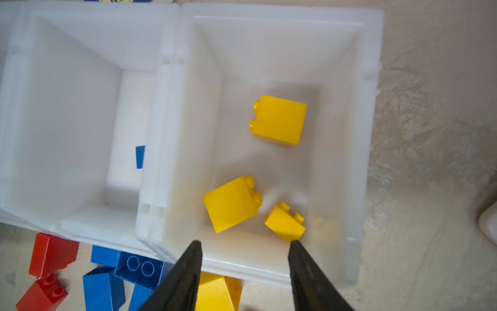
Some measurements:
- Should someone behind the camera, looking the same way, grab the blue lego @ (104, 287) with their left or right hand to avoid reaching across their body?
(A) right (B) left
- (B)
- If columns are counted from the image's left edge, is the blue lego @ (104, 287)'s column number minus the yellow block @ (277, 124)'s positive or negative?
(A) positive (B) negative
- (B)
